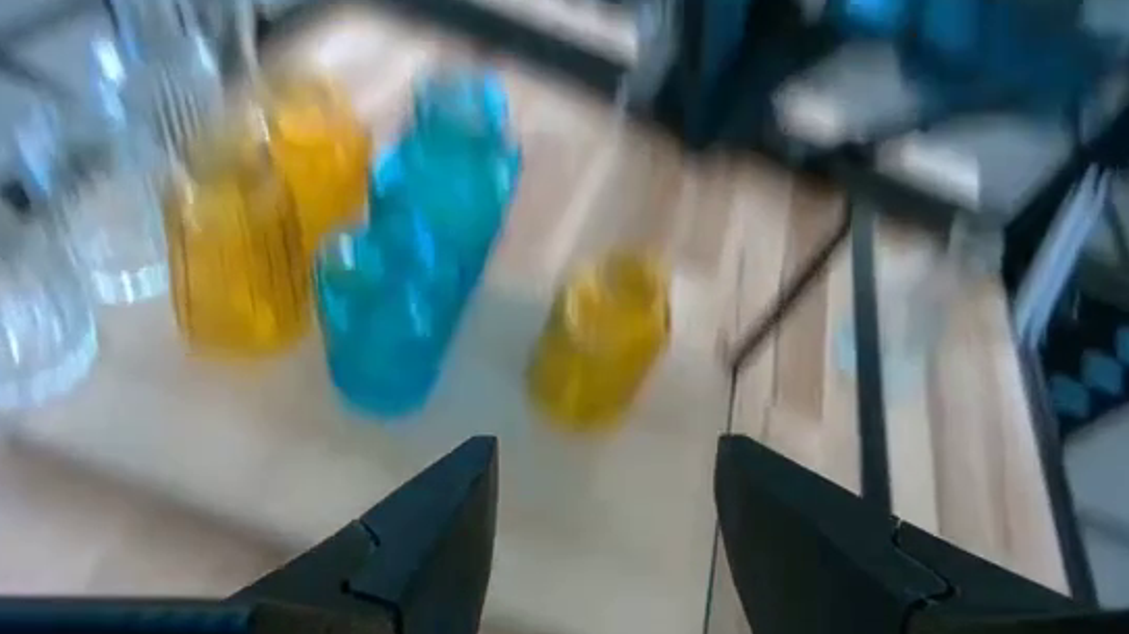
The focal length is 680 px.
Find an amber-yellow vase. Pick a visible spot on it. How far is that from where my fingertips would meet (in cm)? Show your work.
Where the fingertips would meet: pixel (617, 468), depth ≈ 11.0 cm
Amber-yellow vase: pixel (599, 348), depth ≈ 33.2 cm
Ahead = object depth - fingertip depth = 33.2 - 11.0 = 22.2 cm
Right of the fingertips ≈ 1.2 cm
Down from the fingertips ≈ -2.0 cm
Total distance = √(ahead² + right² + down²) = √(22.2² + 1.2² + (-2.0)²) = 22.3 cm
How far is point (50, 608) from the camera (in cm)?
3.5
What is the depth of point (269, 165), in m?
0.29
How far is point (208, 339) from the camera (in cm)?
33.3
